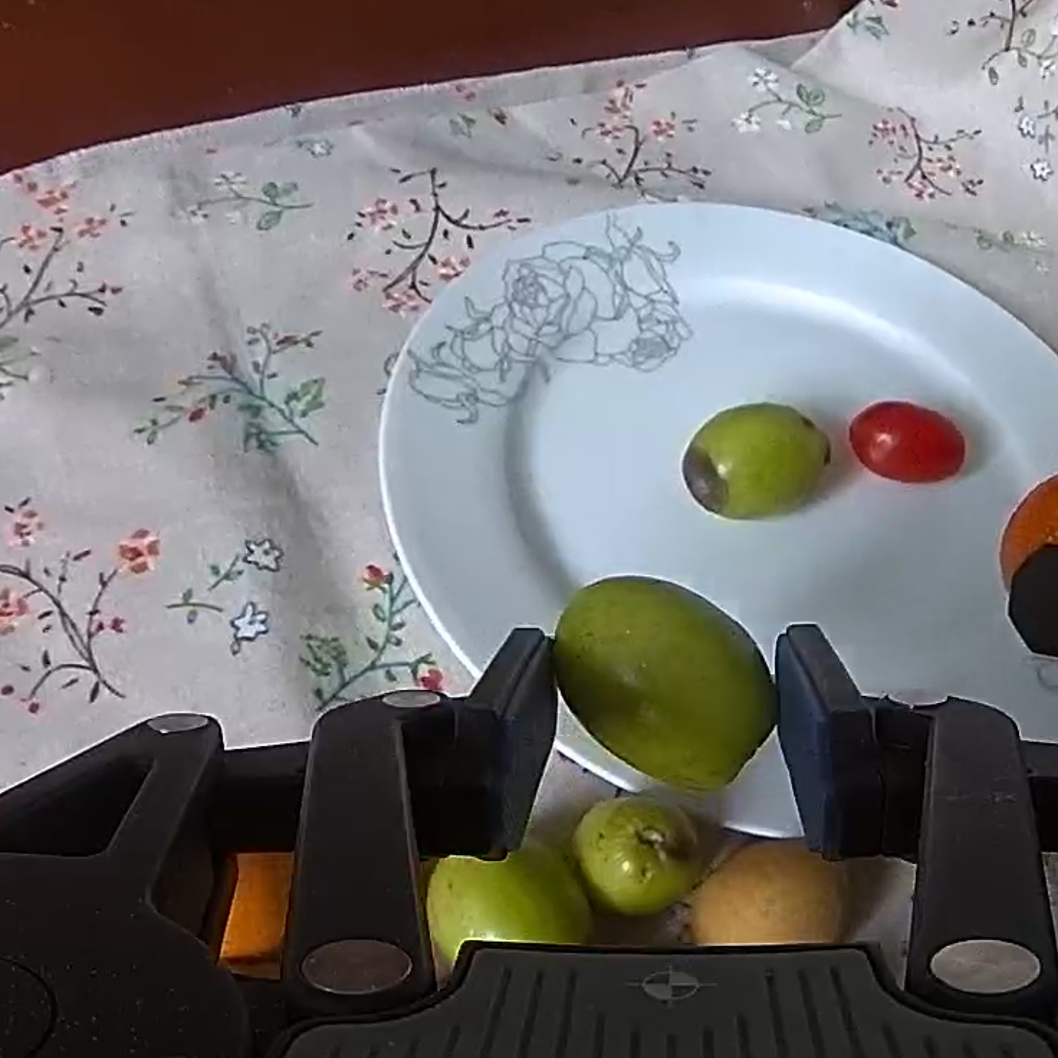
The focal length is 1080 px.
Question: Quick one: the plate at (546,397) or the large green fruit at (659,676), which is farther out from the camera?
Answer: The plate.

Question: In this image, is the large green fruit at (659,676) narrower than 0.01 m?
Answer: No.

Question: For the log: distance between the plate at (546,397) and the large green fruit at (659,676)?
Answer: About 0.147 m.

